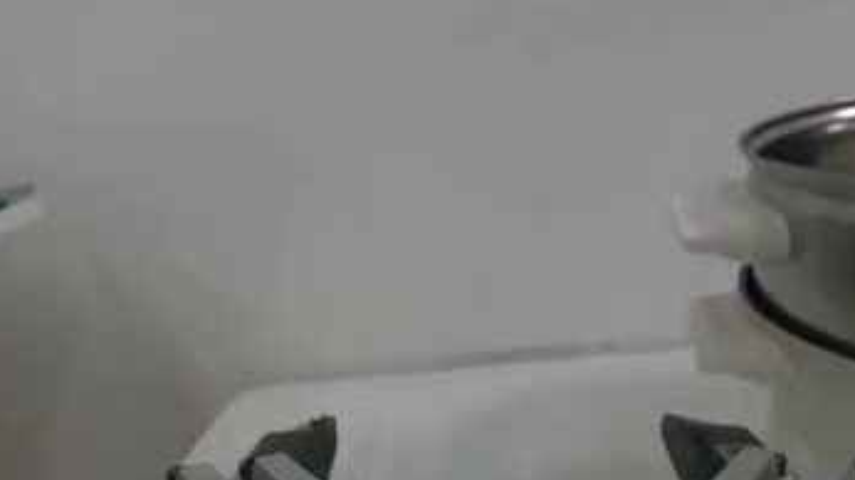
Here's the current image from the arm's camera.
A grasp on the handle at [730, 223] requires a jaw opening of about 1.7 in.
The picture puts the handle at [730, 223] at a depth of 14.0 in.
